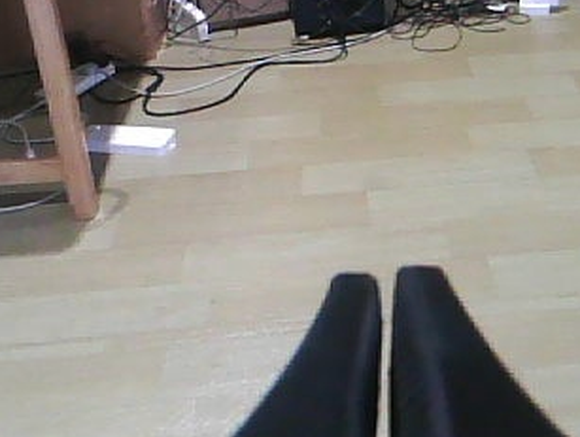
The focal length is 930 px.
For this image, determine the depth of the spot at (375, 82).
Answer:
227.8 cm.
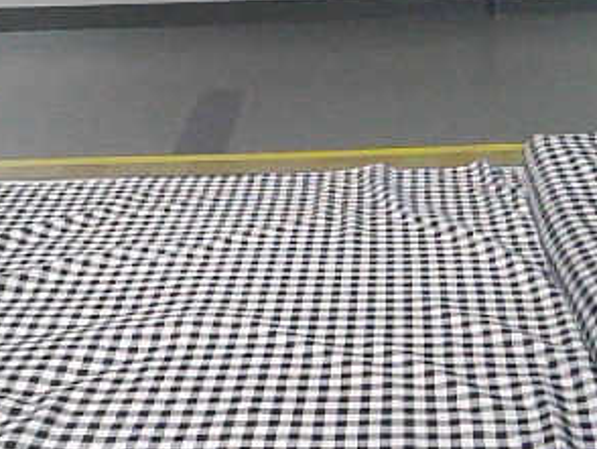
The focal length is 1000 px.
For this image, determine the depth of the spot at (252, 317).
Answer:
112.5 cm.
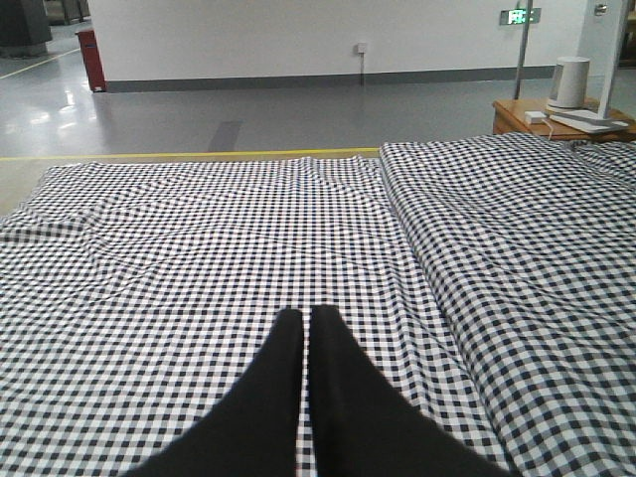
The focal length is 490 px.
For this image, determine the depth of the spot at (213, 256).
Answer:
102.7 cm.
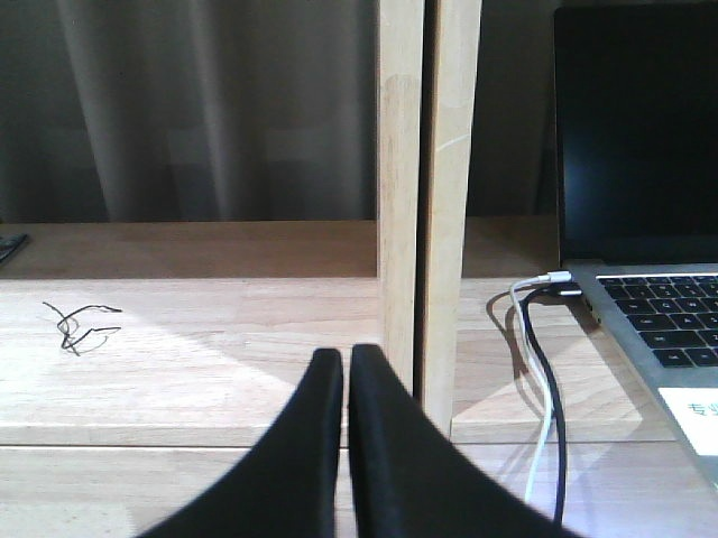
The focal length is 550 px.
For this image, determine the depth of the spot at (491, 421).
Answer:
33.2 cm.
